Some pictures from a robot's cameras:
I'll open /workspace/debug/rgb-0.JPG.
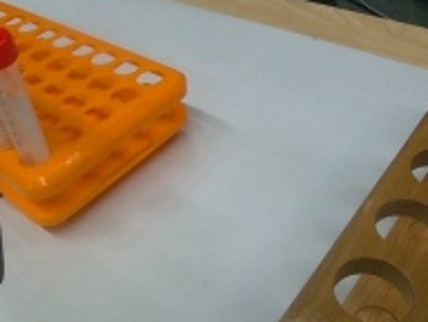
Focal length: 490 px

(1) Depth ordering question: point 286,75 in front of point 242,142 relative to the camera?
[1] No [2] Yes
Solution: [1]
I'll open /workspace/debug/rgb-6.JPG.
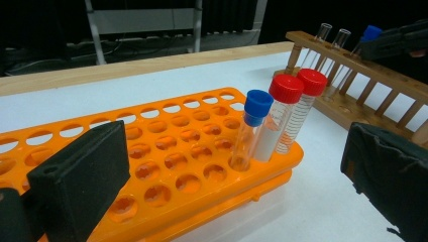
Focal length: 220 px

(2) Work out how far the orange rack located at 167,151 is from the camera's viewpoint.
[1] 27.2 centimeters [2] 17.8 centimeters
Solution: [2]
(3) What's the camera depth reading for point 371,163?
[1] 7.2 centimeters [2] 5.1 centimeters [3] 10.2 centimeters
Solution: [1]
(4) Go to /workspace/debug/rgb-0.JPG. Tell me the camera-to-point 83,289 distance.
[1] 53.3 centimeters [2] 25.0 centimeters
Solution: [2]
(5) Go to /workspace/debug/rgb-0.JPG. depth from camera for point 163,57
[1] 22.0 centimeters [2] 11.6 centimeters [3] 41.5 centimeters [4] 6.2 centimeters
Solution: [3]
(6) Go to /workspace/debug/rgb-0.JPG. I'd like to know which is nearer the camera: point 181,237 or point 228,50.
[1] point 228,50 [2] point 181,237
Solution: [2]
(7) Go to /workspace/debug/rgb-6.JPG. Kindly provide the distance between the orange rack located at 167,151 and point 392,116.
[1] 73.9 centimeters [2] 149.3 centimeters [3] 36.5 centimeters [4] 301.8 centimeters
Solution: [3]
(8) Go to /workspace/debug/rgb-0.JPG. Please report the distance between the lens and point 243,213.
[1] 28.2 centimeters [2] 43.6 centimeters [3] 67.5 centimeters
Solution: [1]
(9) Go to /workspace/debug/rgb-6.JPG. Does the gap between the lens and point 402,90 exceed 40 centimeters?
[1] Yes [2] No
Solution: [2]
